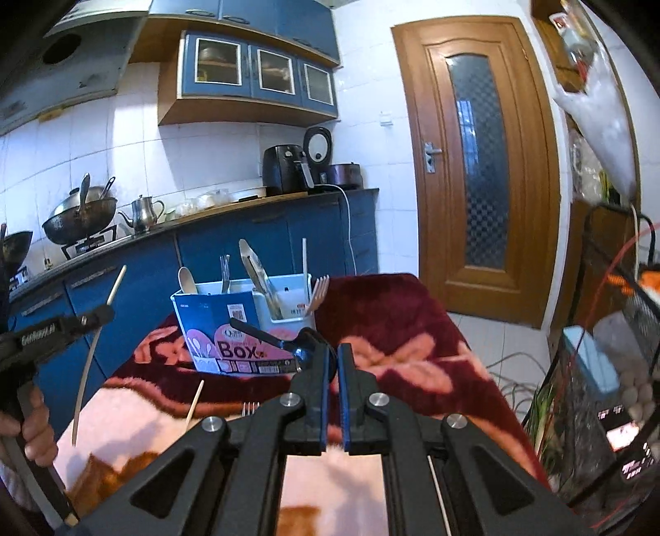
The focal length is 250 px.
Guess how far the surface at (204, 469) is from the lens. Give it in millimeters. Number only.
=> 43
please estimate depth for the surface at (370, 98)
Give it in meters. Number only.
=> 1.279
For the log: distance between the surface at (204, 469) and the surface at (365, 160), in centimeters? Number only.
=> 170.3
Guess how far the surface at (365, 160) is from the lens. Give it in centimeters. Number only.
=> 148.9
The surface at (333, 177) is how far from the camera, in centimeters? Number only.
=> 139.7
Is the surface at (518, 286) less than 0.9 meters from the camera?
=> no
